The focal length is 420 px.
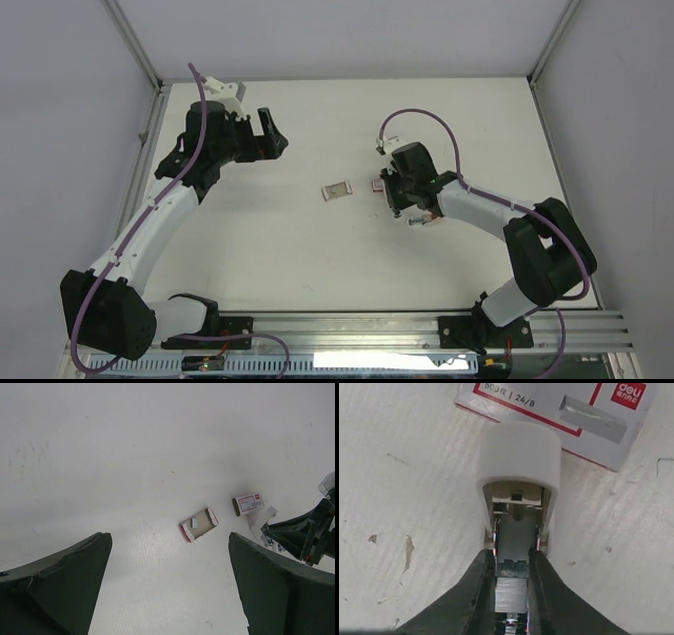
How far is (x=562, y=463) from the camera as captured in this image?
171 millimetres

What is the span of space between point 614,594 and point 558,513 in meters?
0.044

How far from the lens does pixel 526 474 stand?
0.104 meters

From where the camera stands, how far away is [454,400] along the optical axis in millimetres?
169

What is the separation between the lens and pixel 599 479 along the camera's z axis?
0.172 m

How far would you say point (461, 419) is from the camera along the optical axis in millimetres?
170

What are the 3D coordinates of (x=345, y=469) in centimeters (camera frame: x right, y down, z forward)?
(-6.7, -1.7, 17.7)

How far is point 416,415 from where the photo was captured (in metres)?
0.171

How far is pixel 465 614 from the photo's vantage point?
88 mm

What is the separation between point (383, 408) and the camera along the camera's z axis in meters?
0.171

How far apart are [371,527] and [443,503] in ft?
0.110

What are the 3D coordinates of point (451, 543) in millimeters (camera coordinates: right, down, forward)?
(-23, 15, 181)

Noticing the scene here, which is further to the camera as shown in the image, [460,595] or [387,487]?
[387,487]

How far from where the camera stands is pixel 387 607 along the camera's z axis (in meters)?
0.189

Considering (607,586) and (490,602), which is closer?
(490,602)

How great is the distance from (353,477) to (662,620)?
5.78 inches

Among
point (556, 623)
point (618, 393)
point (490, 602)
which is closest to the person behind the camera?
point (556, 623)

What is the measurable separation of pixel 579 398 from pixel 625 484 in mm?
42

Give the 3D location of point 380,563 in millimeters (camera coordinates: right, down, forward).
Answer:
(-55, 24, 185)

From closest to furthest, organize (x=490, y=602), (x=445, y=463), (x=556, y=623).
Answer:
(x=556, y=623) → (x=490, y=602) → (x=445, y=463)

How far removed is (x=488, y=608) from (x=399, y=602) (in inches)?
3.93

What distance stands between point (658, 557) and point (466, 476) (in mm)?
88

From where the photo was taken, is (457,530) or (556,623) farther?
(457,530)
